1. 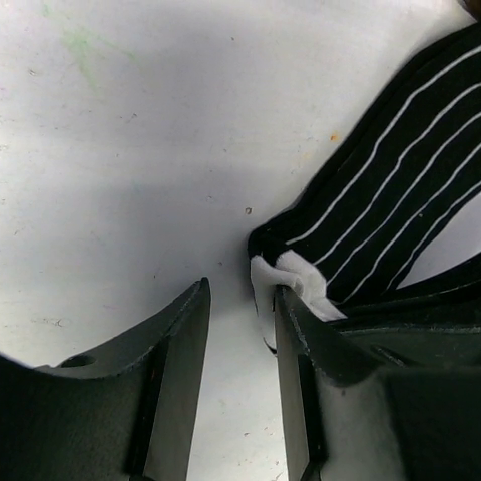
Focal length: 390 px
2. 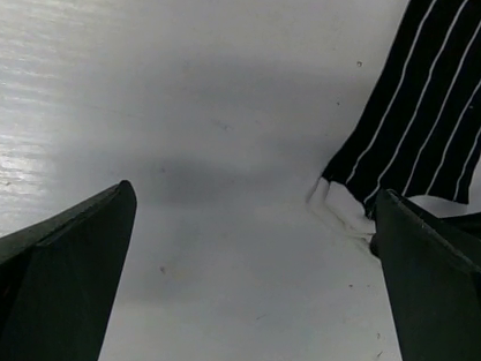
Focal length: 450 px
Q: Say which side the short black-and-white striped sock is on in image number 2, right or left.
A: right
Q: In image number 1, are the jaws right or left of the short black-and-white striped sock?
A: left
